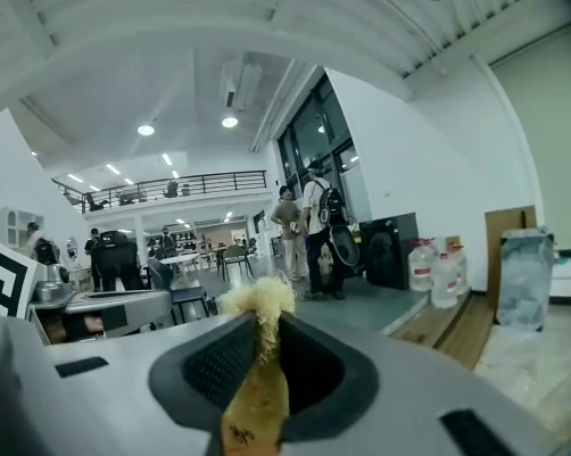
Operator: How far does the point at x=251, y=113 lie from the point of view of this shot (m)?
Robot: Approximately 4.53 m.
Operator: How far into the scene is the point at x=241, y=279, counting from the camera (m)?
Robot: Depth: 3.35 m.
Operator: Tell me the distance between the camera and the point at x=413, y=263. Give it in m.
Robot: Maybe 1.60 m.
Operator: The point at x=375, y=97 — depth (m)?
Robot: 2.08 m.
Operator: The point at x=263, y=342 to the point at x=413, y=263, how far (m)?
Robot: About 2.05 m.
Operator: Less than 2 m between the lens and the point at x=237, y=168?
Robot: No
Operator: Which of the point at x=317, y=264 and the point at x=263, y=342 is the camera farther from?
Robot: That would be the point at x=317, y=264.
